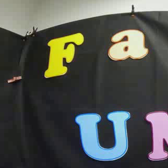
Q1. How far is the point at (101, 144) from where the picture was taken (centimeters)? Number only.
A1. 93.9

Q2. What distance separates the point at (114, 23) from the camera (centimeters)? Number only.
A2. 108.3

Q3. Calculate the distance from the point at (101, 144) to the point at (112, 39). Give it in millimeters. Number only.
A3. 725

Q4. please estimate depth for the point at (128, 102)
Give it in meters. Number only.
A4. 0.939

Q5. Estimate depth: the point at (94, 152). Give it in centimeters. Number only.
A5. 94.4

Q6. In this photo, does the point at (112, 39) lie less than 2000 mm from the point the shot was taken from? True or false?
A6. True

